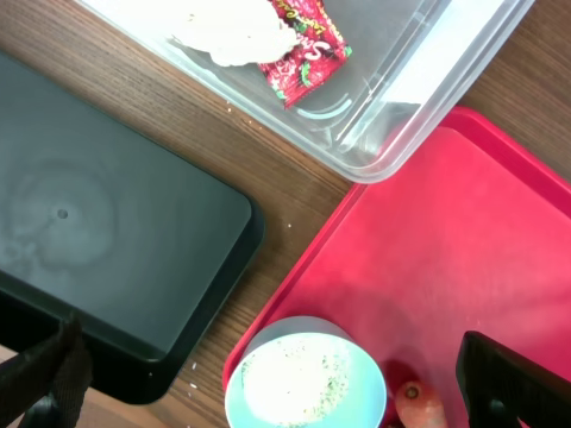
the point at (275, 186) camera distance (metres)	0.294
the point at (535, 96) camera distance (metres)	0.291
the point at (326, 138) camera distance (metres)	0.283
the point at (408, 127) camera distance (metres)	0.195
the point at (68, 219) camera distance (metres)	0.287
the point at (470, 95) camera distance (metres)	0.287
